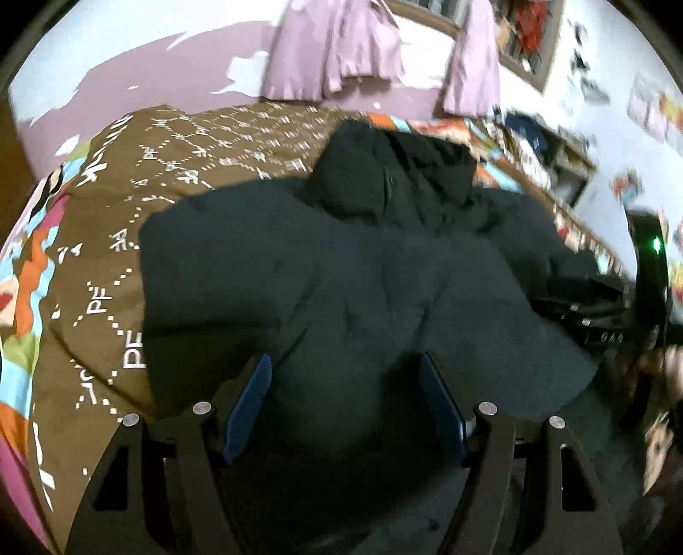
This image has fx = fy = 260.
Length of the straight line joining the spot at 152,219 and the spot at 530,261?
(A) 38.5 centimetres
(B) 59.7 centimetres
A
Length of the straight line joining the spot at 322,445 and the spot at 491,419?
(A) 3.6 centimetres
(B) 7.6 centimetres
B
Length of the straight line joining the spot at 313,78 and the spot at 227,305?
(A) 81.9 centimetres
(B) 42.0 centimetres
A
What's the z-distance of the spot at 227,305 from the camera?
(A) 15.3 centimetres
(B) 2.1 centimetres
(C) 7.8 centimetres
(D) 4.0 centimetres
A
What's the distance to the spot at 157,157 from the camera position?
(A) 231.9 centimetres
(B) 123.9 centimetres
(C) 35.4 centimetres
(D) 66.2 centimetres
C
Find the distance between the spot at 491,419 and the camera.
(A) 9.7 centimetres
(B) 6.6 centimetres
B
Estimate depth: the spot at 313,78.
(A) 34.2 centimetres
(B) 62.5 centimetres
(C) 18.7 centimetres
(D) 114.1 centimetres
B
